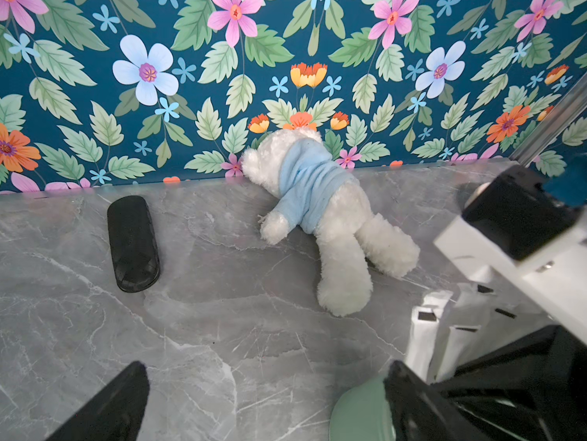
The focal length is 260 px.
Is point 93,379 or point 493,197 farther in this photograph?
point 93,379

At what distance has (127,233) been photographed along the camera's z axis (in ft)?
1.207

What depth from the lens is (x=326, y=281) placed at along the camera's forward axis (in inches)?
14.20

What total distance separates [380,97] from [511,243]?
1.429 feet

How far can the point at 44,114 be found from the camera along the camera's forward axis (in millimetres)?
362

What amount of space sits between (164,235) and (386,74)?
45.6 cm

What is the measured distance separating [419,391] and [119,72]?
468mm

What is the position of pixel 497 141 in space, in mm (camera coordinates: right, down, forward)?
(469, -170, 658)

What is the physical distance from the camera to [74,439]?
5.7 cm

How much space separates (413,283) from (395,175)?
255 mm

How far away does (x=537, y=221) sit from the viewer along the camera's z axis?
4.65 inches

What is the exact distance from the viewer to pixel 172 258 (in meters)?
0.393

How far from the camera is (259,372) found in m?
0.318

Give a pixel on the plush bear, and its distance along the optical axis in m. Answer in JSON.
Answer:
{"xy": [313, 201], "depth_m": 0.384}

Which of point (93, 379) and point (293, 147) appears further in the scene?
point (293, 147)

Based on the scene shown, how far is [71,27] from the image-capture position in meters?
0.310

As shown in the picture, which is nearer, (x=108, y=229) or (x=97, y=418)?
(x=97, y=418)

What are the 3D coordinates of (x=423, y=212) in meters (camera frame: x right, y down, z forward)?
(0.255, -0.014, 0.546)
